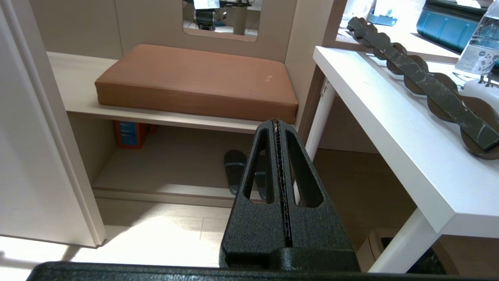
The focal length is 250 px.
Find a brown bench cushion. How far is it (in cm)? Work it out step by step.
Pixel: (165, 78)
Endpoints: (104, 72), (293, 92)
Apparent size = √((293 - 104)² + (92 - 72)²) = 190 px
Physical size ≈ 64.6 cm
Distance from the camera = focal length · physical size / apparent size = 250 · 64.6 / 190 = 85.0 cm
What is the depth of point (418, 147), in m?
0.314
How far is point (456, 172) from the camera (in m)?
0.280
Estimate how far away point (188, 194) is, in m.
1.021
